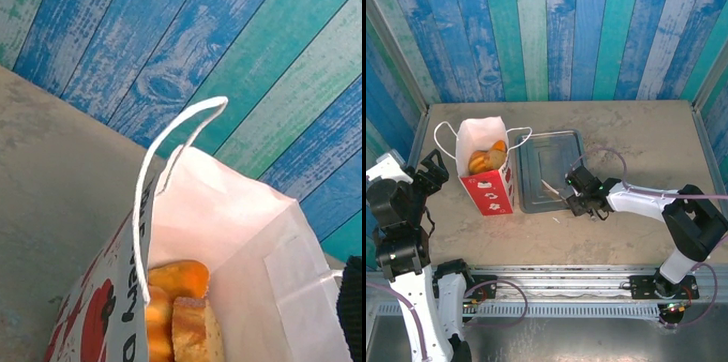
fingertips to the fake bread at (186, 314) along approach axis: 14.4 centimeters.
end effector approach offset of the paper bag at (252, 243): 21.9 centimeters.
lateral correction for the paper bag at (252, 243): Right by 9.2 centimeters.
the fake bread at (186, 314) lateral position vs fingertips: Right by 2.8 centimeters.
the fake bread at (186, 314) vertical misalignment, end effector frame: Down by 18.3 centimeters.
